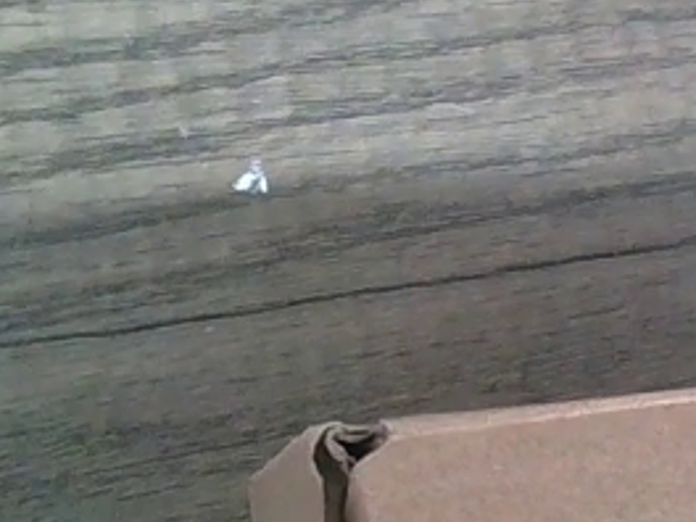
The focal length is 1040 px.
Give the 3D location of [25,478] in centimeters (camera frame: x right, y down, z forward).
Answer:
(-4.8, 3.3, 16.7)

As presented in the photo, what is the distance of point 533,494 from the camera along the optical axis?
8.1 cm

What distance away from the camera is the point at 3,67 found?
7.10 inches

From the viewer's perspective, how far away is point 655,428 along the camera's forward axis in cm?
8.7

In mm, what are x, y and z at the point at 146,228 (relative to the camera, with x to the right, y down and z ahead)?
(-32, -5, 178)

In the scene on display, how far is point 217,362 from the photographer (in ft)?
0.573

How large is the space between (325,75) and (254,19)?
1.5 cm

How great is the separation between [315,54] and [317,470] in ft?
0.374

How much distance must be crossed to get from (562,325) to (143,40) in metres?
0.087

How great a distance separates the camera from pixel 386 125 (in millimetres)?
188

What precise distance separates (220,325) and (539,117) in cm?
6.9

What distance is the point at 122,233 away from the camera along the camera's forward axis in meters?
0.177

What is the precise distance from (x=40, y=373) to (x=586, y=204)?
9.7 centimetres

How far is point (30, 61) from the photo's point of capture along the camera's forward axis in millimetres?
181

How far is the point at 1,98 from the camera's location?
179mm

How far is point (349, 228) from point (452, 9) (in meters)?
0.047

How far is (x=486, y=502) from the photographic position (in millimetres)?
81

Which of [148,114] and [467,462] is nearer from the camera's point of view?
[467,462]

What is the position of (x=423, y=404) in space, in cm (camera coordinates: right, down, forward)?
(1.3, 2.5, 17.8)
